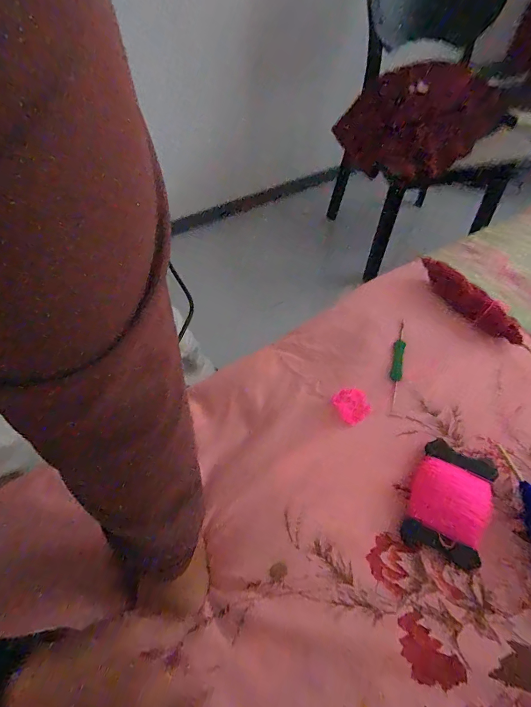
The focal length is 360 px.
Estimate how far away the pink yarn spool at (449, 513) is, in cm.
40.9
